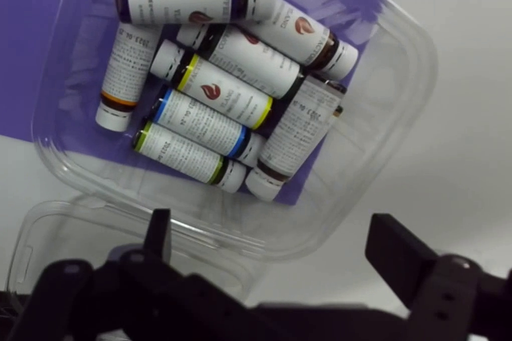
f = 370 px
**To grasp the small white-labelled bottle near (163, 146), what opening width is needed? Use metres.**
0.021 metres.

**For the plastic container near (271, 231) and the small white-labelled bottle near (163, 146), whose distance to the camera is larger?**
The plastic container.

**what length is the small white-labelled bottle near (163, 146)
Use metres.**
0.076 metres.

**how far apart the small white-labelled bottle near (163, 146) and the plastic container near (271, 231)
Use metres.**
0.116 metres.

